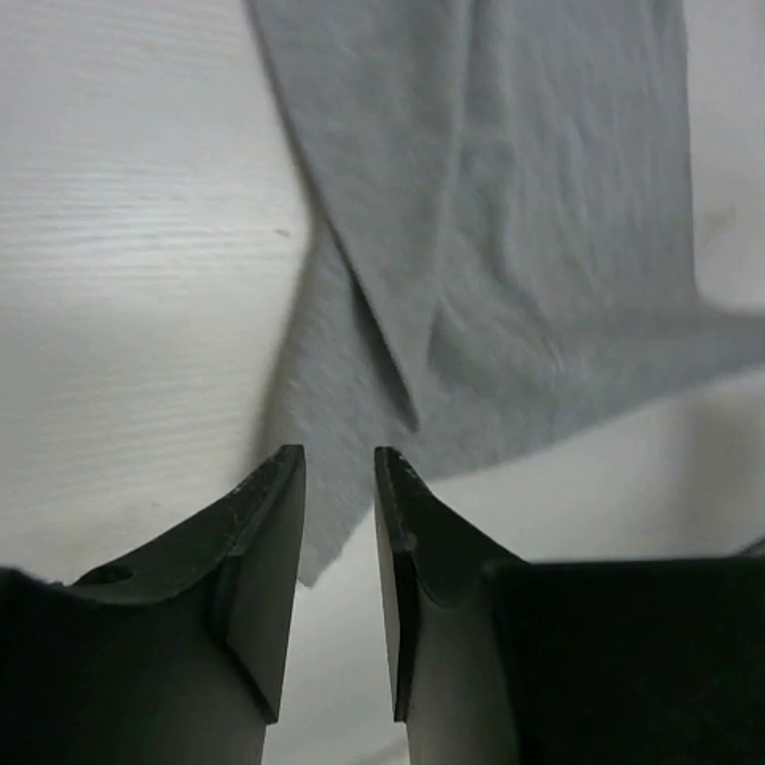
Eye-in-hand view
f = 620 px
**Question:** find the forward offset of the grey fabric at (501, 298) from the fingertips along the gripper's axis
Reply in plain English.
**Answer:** Estimated 13.9 centimeters.

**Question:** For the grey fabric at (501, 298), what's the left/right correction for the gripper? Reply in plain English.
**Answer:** 7.4 centimeters to the right, roughly.

